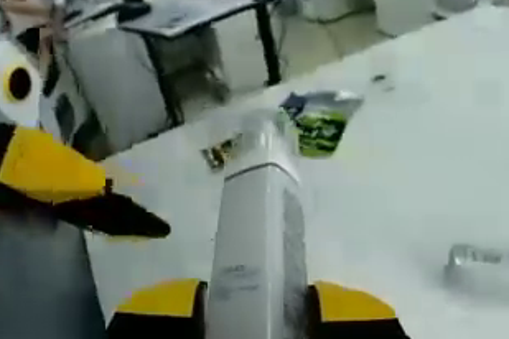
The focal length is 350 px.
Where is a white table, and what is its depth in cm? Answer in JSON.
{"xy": [501, 124], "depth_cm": 35.6}
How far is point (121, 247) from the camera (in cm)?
30.4
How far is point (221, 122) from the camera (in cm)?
49.2
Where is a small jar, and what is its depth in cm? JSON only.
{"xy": [501, 269], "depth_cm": 17.5}
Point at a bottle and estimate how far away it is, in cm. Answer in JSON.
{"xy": [259, 255], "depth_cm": 10.0}
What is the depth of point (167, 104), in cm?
163.9
